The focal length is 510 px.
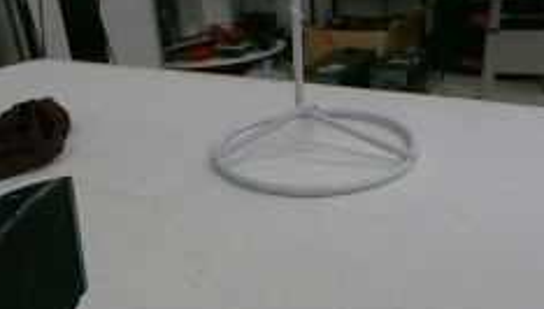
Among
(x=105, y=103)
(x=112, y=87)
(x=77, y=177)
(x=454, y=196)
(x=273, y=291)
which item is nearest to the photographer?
(x=273, y=291)

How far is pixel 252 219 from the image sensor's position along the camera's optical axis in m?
0.264

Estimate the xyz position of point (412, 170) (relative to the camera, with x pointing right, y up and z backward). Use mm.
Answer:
(84, -10, -303)

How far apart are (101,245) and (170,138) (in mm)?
146

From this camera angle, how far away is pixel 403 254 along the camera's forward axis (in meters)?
0.226

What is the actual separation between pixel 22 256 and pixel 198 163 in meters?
0.262

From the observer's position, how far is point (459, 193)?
10.77 inches

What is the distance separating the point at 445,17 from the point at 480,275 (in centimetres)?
286.9

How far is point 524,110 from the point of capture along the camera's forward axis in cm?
38.6

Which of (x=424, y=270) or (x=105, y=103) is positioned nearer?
(x=424, y=270)

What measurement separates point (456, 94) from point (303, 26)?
124.8 cm

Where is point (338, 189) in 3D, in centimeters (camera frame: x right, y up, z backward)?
(3.7, -2.0, -28.5)

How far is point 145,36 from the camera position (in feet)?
9.034

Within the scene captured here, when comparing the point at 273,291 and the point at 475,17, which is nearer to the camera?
the point at 273,291

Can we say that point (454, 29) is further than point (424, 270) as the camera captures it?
Yes

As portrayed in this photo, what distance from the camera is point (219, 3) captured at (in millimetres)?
3253

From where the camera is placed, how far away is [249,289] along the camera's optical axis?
21.0 cm

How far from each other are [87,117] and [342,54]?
1568 mm

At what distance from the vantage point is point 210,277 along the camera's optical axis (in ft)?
0.721

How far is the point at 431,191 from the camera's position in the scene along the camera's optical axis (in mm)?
278

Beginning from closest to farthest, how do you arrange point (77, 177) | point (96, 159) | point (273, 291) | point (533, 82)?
1. point (273, 291)
2. point (77, 177)
3. point (96, 159)
4. point (533, 82)

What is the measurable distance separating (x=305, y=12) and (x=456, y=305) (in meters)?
3.490

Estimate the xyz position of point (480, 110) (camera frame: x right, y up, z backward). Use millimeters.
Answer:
(160, 34, -393)
